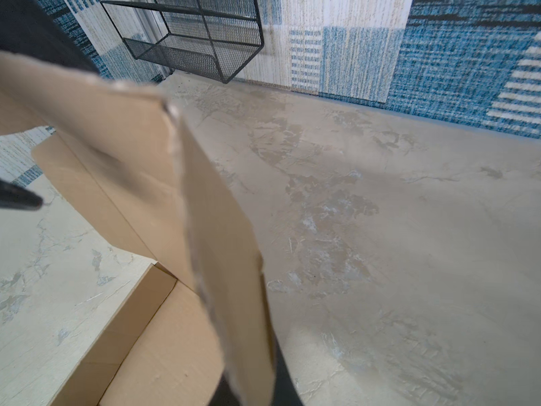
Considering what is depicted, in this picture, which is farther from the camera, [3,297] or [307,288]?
[3,297]

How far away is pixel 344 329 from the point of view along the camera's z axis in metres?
0.238

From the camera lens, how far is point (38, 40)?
0.226ft

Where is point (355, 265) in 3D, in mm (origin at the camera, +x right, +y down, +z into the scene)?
(96, 67, 272)

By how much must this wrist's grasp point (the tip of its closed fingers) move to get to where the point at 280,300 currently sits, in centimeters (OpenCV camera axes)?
(1.8, 5.4, 16.6)

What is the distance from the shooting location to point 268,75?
532 mm

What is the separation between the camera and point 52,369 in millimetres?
253

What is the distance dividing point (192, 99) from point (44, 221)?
1.262 ft

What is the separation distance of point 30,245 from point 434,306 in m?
0.591

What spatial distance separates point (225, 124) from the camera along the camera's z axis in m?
0.464

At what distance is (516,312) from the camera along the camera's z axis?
0.751 ft

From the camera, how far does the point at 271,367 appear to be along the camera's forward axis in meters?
0.068

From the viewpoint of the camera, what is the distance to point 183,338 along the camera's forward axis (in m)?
0.252

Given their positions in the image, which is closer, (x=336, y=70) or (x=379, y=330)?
(x=379, y=330)

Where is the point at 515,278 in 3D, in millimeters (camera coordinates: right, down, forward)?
(241, 70, 244)

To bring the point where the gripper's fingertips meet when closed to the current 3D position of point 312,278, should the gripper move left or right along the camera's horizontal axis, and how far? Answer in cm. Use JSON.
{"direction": "right", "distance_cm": 5.5}

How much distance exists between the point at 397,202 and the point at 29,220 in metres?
0.626

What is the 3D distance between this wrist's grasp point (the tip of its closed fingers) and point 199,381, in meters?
0.190

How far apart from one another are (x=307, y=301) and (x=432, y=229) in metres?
0.168

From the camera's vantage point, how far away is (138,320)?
25.5 centimetres

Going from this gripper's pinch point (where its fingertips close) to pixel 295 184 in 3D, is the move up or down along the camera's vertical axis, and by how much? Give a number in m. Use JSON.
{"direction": "up", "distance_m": 0.076}

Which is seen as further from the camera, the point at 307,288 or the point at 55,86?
the point at 307,288

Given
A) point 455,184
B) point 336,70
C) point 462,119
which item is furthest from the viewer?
point 336,70

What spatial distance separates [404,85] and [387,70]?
0.038 meters

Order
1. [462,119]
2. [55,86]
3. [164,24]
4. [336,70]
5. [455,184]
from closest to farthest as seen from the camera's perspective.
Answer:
1. [55,86]
2. [455,184]
3. [462,119]
4. [336,70]
5. [164,24]

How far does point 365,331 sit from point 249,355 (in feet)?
0.692

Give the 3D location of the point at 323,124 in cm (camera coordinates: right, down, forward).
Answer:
(9.3, -13.2, 41.5)
